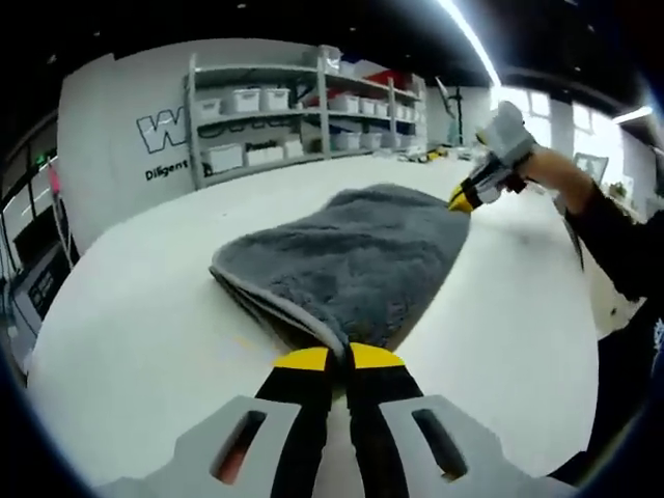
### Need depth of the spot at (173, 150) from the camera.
approximately 1902 millimetres

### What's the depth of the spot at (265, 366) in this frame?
approximately 123 millimetres

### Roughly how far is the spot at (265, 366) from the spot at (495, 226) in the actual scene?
approximately 371 millimetres

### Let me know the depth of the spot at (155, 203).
approximately 1928 millimetres

